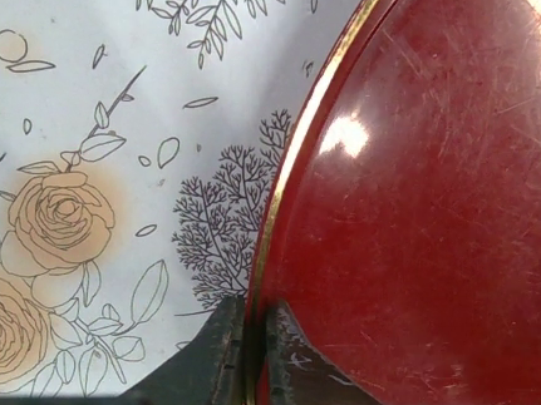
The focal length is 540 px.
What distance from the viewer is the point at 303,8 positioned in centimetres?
13.5

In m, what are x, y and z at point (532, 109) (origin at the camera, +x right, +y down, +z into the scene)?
(0.068, -0.024, 0.142)

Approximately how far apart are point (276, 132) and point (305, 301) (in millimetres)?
47

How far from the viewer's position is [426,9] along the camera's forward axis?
133mm

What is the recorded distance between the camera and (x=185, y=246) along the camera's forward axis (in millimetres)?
148

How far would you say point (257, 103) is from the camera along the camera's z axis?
140 mm

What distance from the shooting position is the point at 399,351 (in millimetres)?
158

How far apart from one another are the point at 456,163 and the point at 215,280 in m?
0.07

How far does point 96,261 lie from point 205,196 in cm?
3.5

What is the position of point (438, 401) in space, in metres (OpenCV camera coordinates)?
(0.053, 0.062, 0.165)

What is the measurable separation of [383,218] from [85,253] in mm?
81

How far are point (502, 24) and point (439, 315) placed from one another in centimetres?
8.0

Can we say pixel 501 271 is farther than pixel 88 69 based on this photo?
Yes

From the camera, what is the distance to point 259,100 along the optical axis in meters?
0.14

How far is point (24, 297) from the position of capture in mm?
147

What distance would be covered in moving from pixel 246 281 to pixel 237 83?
0.178 feet

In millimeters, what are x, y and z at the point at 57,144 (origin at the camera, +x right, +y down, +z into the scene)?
(-54, -15, 138)

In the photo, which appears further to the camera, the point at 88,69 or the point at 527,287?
the point at 527,287

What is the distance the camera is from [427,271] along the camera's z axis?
0.15 m

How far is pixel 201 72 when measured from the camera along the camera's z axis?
0.14 meters

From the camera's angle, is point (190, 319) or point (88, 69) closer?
point (88, 69)
